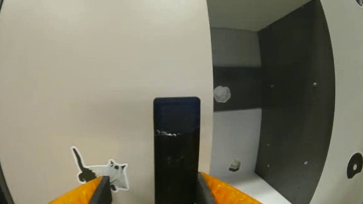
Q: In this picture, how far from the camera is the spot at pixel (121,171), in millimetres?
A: 143
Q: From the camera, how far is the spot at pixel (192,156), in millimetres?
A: 130
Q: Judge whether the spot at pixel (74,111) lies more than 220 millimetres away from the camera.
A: no
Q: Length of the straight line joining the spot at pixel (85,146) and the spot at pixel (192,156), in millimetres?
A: 79
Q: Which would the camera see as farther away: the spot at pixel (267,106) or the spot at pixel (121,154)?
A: spot at pixel (267,106)
